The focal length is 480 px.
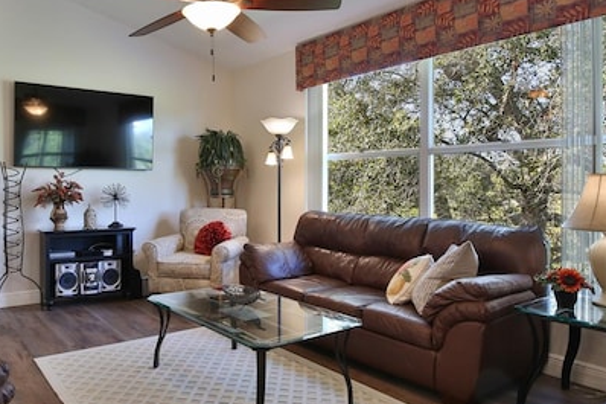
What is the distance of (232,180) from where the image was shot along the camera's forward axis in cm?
565

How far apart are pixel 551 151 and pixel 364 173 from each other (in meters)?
1.60

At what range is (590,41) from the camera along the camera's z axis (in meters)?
3.15

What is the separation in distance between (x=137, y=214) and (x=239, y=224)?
3.88 ft

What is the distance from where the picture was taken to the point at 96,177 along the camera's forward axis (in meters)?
4.95

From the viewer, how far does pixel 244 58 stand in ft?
18.3

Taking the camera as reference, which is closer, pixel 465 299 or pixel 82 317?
pixel 465 299

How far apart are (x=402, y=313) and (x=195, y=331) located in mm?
1731

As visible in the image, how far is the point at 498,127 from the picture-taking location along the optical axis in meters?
3.71

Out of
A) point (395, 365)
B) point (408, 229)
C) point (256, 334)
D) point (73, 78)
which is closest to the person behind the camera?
point (256, 334)

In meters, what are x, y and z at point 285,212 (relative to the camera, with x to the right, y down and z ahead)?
(-0.21, 0.12, 5.28)

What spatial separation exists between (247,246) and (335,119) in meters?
1.68

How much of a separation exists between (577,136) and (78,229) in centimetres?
425

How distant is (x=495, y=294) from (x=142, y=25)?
14.1 feet

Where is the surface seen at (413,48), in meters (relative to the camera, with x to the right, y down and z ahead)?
(0.84, -1.20, 3.88)

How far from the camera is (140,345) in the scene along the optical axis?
11.4ft

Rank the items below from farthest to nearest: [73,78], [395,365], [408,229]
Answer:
[73,78] > [408,229] > [395,365]

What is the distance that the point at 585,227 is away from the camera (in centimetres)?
277

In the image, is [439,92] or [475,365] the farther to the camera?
[439,92]

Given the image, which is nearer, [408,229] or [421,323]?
[421,323]

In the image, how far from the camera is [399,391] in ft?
9.66

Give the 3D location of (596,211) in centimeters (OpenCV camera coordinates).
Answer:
(152, 4, 279)

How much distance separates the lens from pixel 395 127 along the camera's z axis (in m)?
4.38
